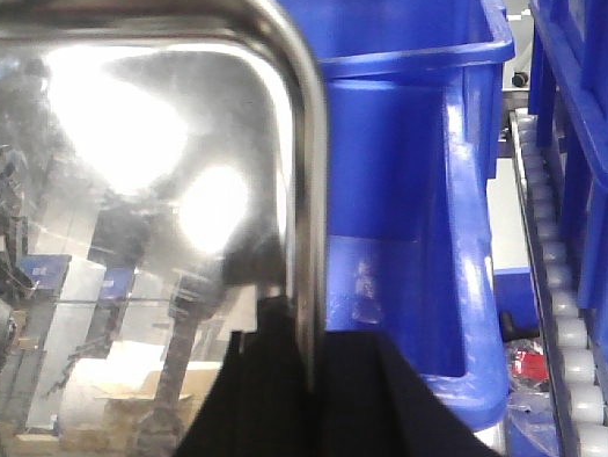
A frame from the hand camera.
* **nearer to lens (the silver tray @ (124, 188) / the blue bin @ (416, 140)):** silver tray
* **depth to the surface at (220, 450) (centimeters):** 8
* **the surface at (92, 331)/the roller track @ (570, 362) farther from lens:** roller track @ (570, 362)
* **distance camera to the surface at (206, 262) (centimeters):** 16
* **distance from camera to the surface at (540, 240) (centimeters):** 59
* **direct distance the blue bin @ (416, 140)–the surface at (205, 390) (centimeters):** 40
* **estimated depth of the surface at (115, 297) (centimeters):** 18
* **camera distance difference the surface at (356, 306) vs the surface at (205, 390) (centimeters):** 38
